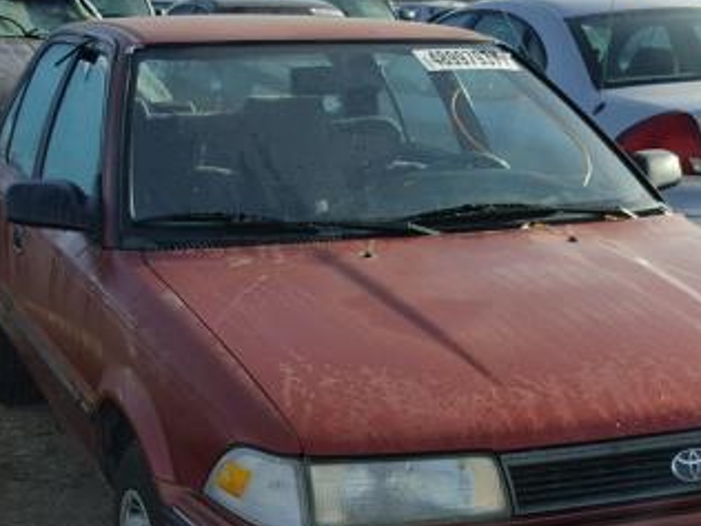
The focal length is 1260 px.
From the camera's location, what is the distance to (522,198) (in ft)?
11.4

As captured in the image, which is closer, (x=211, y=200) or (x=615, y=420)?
(x=615, y=420)

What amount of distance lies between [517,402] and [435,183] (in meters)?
1.22

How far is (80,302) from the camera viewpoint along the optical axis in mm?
3347

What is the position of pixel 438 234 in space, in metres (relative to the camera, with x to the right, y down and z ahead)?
(0.23, -0.07, 3.28)

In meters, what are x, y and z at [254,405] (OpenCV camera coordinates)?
(-0.18, 0.27, 2.38)

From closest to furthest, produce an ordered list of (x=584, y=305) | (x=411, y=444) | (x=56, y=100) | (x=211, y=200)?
(x=411, y=444) < (x=584, y=305) < (x=211, y=200) < (x=56, y=100)

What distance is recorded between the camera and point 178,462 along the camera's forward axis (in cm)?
257

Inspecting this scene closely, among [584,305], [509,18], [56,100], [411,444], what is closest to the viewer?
[411,444]

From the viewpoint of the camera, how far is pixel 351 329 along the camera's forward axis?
2637 mm

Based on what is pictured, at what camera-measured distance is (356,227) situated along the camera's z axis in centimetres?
327

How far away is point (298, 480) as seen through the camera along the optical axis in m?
2.28

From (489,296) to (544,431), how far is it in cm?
57

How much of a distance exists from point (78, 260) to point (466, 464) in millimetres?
1510

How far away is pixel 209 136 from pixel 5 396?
2209mm

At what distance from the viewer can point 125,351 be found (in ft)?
9.65

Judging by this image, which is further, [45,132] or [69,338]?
[45,132]

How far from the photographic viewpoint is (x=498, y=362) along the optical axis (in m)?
2.49

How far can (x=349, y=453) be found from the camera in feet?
7.44

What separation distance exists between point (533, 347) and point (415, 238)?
763mm

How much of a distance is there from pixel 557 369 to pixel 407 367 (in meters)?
0.30

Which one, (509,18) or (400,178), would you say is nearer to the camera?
(400,178)

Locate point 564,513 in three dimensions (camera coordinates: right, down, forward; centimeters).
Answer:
(40, 47, 231)
